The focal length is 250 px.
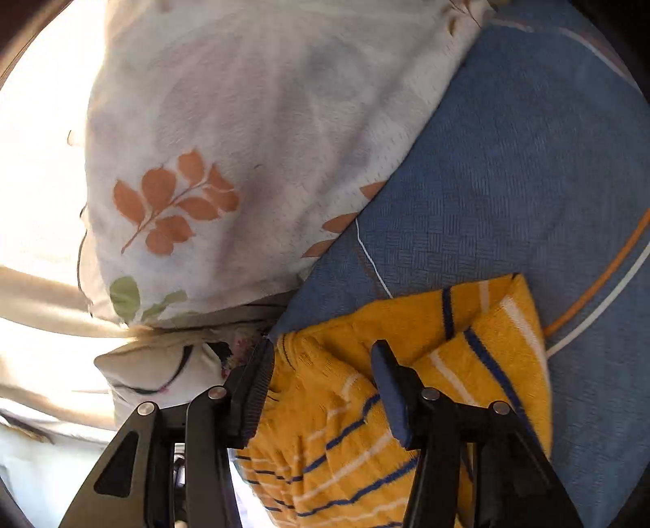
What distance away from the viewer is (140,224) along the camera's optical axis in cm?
14.5

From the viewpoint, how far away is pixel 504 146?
3.56 inches

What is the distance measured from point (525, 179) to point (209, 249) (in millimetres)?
221

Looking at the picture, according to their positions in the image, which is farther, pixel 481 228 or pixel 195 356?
pixel 195 356

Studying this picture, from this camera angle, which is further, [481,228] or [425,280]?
[425,280]

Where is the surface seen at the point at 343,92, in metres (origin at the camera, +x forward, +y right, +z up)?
(0.124, 0.014, 0.117)

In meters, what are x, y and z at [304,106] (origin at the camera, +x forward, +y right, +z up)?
(0.125, -0.010, 0.104)

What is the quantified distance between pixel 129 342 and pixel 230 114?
291 mm

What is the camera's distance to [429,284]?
13.7cm

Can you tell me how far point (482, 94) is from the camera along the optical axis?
0.304ft

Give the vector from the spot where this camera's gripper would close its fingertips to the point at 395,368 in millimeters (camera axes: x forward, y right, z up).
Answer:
(-38, 28, 1)

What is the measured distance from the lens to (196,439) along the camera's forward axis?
55 mm

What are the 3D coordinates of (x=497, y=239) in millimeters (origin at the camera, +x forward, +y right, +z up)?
(102, 88, 20)

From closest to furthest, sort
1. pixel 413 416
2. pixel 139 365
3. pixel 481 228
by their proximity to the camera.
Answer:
pixel 413 416, pixel 481 228, pixel 139 365

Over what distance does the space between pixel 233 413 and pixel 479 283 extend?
0.403 ft

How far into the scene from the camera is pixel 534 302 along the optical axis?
84mm

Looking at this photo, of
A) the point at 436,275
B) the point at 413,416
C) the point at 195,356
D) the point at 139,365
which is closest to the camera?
the point at 413,416

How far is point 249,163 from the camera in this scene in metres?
0.14

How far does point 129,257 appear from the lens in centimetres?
16.3

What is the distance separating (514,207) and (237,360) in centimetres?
41.7

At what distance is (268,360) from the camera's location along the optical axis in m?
0.11

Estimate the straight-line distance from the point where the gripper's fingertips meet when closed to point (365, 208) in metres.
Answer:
0.11

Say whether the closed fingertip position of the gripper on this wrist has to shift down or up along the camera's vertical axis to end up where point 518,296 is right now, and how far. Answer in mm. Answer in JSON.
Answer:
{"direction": "up", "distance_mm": 28}

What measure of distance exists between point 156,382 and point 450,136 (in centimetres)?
43.4

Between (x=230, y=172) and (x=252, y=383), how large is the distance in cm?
12.5

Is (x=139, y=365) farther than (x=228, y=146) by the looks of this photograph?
Yes

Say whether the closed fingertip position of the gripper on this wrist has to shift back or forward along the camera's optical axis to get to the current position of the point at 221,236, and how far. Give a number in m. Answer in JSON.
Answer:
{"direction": "forward", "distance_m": 0.056}
